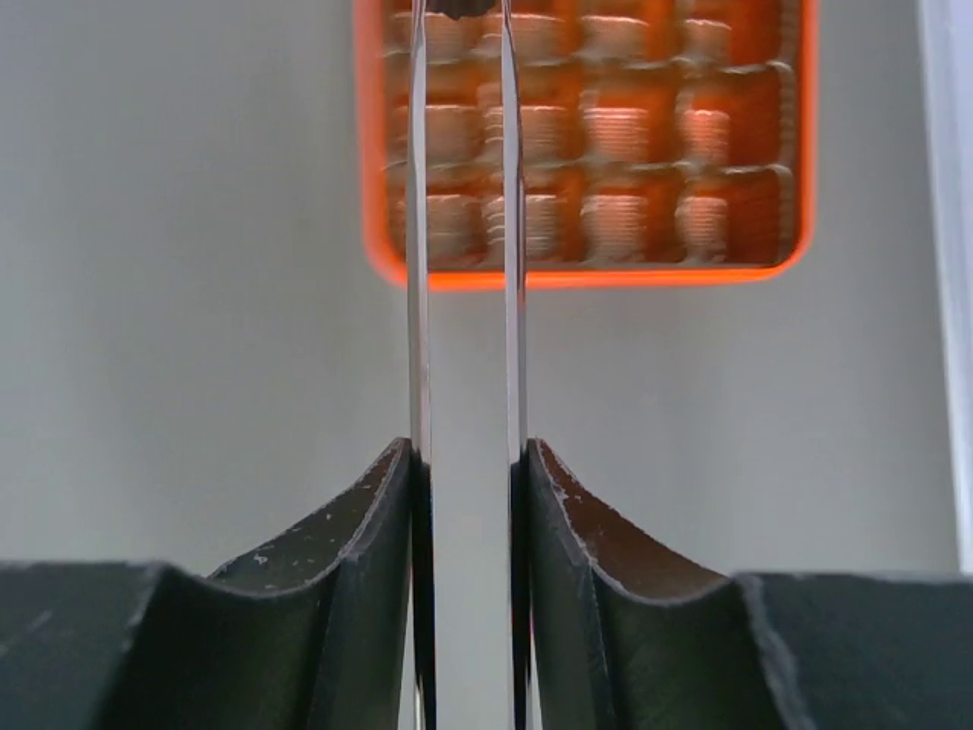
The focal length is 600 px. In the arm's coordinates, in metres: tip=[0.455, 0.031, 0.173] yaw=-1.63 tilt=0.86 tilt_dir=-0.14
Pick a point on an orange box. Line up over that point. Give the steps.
Orange box: pixel (654, 168)
Where the gripper would land: (447, 405)
Gap right in the picture ≈ 0.096 m
Gap up in the picture ≈ 0.115 m
Picture right, in the arm's axes = (cos(yaw), sin(yaw)) = (cos(-1.63), sin(-1.63)) = (-0.059, -0.998)
Picture up, in the arm's axes = (-sin(yaw), cos(yaw)) = (0.998, -0.059)
Move = gap right * picture right + gap up * picture up = 0.096 * (-0.059, -0.998) + 0.115 * (0.998, -0.059) = (0.109, -0.103) m
Goal = tip + move = (0.455, 0.031) + (0.109, -0.103) = (0.564, -0.072) m
Distance to move = sqrt(0.109^2 + (-0.103)^2) = 0.150 m
Already lined up (within 0.02 m)? 0.150 >= 0.02, so no
